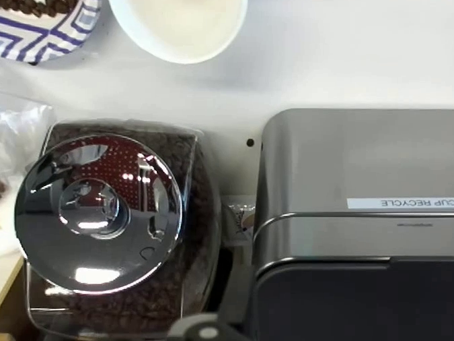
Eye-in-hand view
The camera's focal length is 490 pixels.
Assuming the lens faces south, is the white label strip at x=358, y=203 west or east of the dark grey metal lid at x=97, y=200?
A. east
B. west
B
A pointer held at the white label strip at x=358, y=203 should indicate the dark grey metal lid at x=97, y=200. Which way in the image does it aim horizontally, right or left?
A. right
B. left
B
